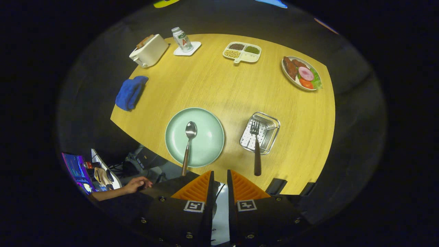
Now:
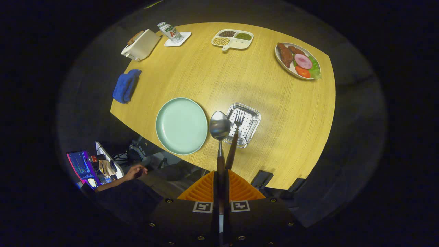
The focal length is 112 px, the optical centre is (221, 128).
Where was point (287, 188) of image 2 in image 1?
[299, 193]
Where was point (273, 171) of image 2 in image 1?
[286, 178]
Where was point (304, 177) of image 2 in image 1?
[314, 180]
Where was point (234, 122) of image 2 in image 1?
[251, 133]
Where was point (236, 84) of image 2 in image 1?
[249, 96]
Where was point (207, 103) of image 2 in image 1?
[221, 114]
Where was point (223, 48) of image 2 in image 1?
[235, 61]
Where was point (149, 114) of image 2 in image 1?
[156, 123]
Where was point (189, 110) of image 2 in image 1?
[203, 121]
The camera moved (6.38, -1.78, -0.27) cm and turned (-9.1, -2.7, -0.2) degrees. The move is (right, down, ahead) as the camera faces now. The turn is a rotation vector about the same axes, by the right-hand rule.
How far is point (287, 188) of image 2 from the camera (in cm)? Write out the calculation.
Same point in image 1: (299, 193)
Lens distortion: too large to triangulate
Depth: about 31.7 cm
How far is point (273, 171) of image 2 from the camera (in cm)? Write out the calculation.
Same point in image 1: (286, 178)
Lens distortion: too large to triangulate
Depth: about 32.6 cm
